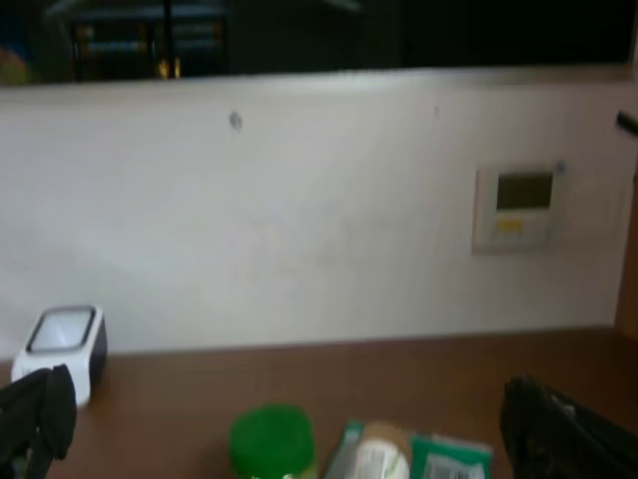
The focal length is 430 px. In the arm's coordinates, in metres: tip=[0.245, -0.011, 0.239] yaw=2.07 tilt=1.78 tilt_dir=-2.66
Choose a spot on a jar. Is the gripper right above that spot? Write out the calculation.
Jar: at (273, 451)
Going straight down, the gripper lands: below the image
Offset right in the image: about -0.011 m
Offset up in the image: about 0.184 m
Image right, in the arm's axes = (cos(yaw), sin(yaw)) = (cos(2.07), sin(2.07)) = (-0.479, 0.878)
Image up, in the arm's axes = (-sin(yaw), cos(yaw)) = (-0.878, -0.479)
Move = offset right * image right + offset up * image up = -0.011 * (-0.479, 0.878) + 0.184 * (-0.878, -0.479) = (-0.156, -0.098) m
Goal = tip + move = (0.245, -0.011) + (-0.156, -0.098) = (0.089, -0.109) m
Length of the move = sqrt((-0.156)^2 + (-0.098)^2) = 0.184 m
Lined up (within 0.02 m)? 0.184 >= 0.02, so no
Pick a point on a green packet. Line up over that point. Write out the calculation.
Green packet: at (449, 458)
Going straight down, the gripper lands: below the image
Offset right in the image: about 0.147 m
Offset up in the image: about 0.258 m
Image right, in the arm's axes = (cos(yaw), sin(yaw)) = (cos(2.07), sin(2.07)) = (-0.479, 0.878)
Image up, in the arm's axes = (-sin(yaw), cos(yaw)) = (-0.878, -0.479)
Move = offset right * image right + offset up * image up = 0.147 * (-0.479, 0.878) + 0.258 * (-0.878, -0.479) = (-0.297, 0.005) m
Goal = tip + move = (0.245, -0.011) + (-0.297, 0.005) = (-0.052, -0.006) m
Length of the move = sqrt((-0.297)^2 + 0.005^2) = 0.297 m
Lined up before the move (within 0.02 m)? 0.297 >= 0.02, so no
